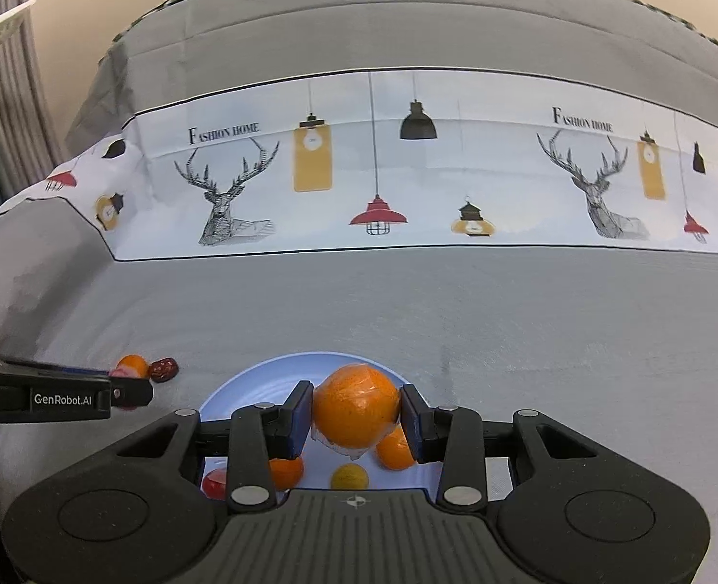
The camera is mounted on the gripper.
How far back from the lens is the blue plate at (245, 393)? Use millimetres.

approximately 293 millimetres

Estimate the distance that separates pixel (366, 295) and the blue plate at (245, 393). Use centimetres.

approximately 17.6 centimetres

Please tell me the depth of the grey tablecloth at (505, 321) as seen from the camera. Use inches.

approximately 13.9 inches

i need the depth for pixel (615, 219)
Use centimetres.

approximately 48.2 centimetres

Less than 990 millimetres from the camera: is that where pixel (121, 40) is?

yes

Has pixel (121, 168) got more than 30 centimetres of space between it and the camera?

yes

